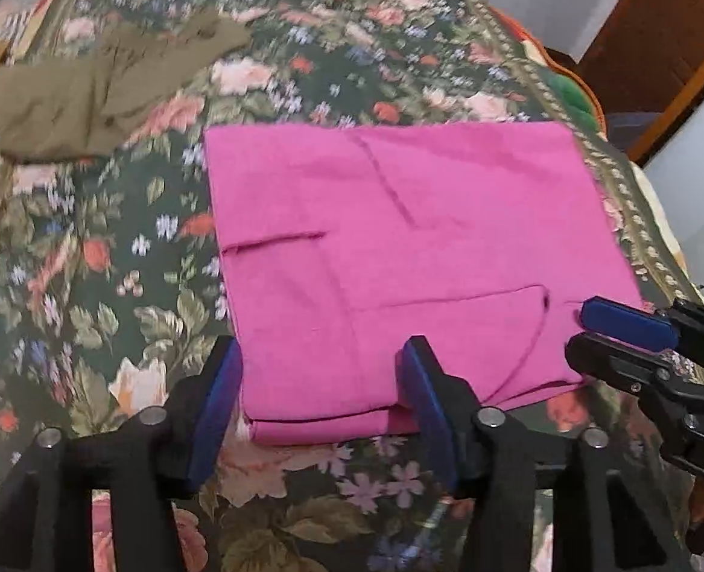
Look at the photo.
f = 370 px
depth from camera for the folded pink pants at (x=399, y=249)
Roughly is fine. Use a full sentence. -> Measured from the camera, the folded pink pants at (x=399, y=249) are 174mm away.
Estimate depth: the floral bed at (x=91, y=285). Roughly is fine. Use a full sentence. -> The floral bed at (x=91, y=285) lies at roughly 154mm from the camera.
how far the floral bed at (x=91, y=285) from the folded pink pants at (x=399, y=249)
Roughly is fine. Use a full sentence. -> The vector from the floral bed at (x=91, y=285) to the folded pink pants at (x=399, y=249) has a length of 156mm.
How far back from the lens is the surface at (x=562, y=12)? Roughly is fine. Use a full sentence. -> The surface at (x=562, y=12) appears at a camera distance of 1428mm.
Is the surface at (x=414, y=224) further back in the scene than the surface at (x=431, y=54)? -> No
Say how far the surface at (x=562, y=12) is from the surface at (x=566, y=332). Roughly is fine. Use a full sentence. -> Measured in 3D, the distance from the surface at (x=562, y=12) to the surface at (x=566, y=332) is 2296mm.
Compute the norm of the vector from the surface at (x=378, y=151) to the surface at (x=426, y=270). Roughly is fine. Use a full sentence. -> The estimated distance from the surface at (x=426, y=270) to the surface at (x=378, y=151) is 95mm.
